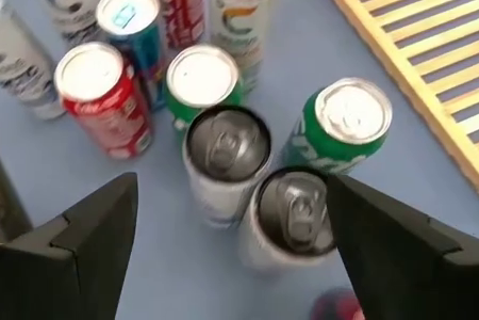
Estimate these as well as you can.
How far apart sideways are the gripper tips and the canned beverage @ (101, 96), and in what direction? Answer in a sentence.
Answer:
The left-right offset of the canned beverage @ (101, 96) with respect to the end effector is 3.6 inches left.
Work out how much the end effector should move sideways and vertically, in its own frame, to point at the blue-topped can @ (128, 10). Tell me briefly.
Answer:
Shift 3.0 inches left and 1.9 inches up.
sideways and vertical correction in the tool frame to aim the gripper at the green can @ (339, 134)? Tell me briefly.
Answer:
Go 3.3 inches right and 1.3 inches down.
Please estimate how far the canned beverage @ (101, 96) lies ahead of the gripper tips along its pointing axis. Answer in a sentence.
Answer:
The forward offset of the canned beverage @ (101, 96) from the gripper's fingertips along the approach axis is 6.4 inches.
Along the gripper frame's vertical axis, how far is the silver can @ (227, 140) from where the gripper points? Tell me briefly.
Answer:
The gripper should go 0.9 inches down.
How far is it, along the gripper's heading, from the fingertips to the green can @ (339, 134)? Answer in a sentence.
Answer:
Along the tool axis, the green can @ (339, 134) sits beyond the tool tip by 5.2 inches.
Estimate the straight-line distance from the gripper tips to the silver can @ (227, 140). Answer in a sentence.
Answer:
Distance from the claw tips to the silver can @ (227, 140) is estimated at 4.0 inches.
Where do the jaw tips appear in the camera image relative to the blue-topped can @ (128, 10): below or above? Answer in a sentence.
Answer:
In the camera image, the jaw tips are below the blue-topped can @ (128, 10).
